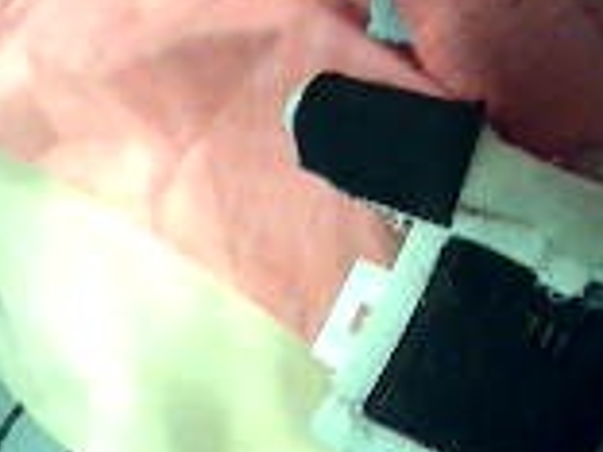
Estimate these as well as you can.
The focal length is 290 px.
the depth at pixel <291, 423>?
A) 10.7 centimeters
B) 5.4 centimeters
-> A
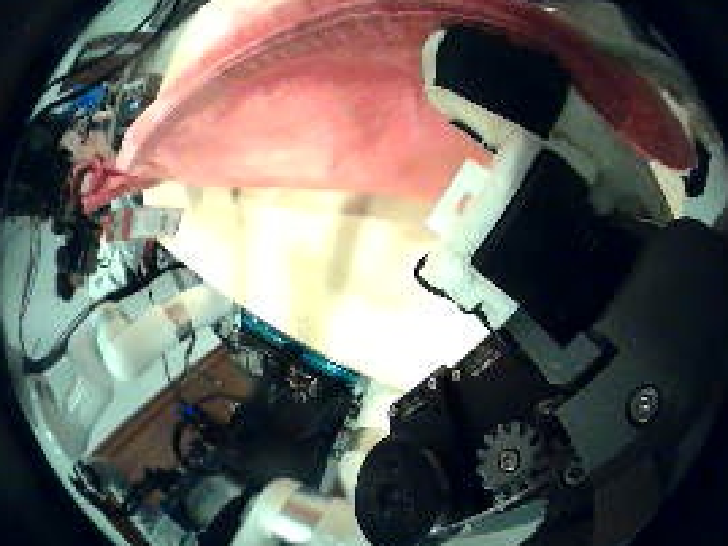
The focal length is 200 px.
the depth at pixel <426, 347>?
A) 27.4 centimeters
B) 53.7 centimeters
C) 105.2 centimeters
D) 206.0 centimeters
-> A
